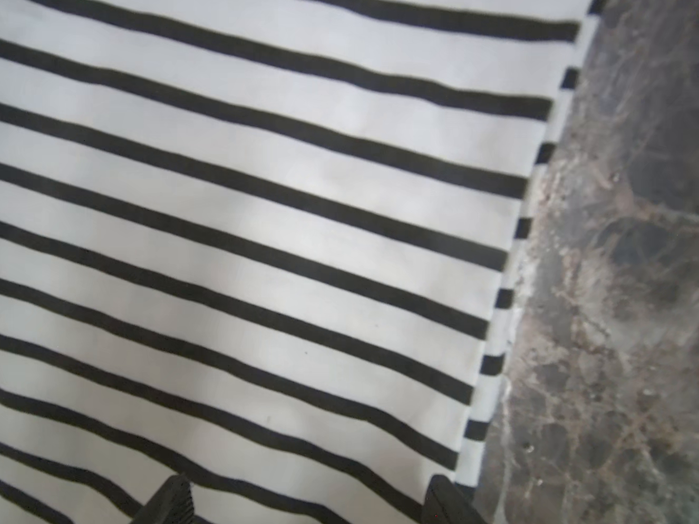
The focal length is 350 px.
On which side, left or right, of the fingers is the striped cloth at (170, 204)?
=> left
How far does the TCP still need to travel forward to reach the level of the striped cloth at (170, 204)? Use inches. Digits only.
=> 2
